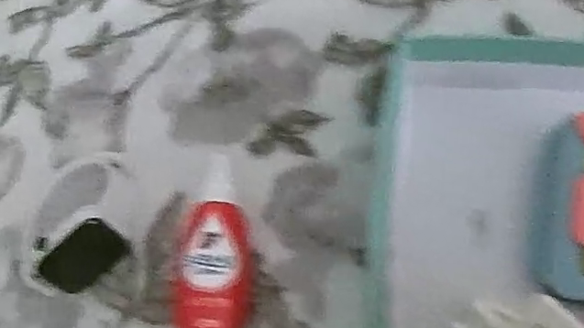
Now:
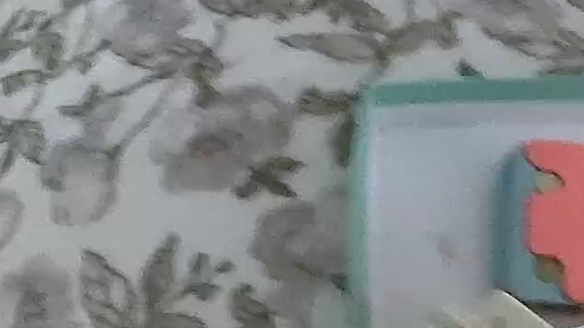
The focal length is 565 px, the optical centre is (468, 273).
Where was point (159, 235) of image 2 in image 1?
[164, 193]
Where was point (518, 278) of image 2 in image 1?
[559, 270]
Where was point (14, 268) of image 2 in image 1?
[12, 222]
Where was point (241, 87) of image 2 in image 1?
[262, 30]
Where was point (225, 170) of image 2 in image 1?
[240, 123]
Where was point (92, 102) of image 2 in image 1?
[101, 42]
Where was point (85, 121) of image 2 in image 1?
[93, 63]
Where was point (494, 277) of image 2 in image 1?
[532, 266]
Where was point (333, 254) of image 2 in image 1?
[353, 224]
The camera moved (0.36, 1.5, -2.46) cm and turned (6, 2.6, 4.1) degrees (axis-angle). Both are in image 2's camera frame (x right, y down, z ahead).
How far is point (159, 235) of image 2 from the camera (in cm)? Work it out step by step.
Same point in image 1: (164, 193)
Lens distortion: too large to triangulate
Estimated depth ≈ 23.1 cm
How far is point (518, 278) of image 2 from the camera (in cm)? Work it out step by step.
Same point in image 1: (559, 270)
Lens distortion: small
Corrected for the turn = (559, 270) rotated by (-6, -2.6, -4.1) degrees = (535, 324)
Shift in y = 324 - 278 = 46 px
Pixels from centre = 324 - 273 = 51 px
Depth = (focal length * move down - pixels from centre * move ahead) / shift = (565 * 1.5 - 51 * (-2.46)) / 46 = (847.5 - (-125.46)) / 46 = 972.96 / 46 = 21.2 cm
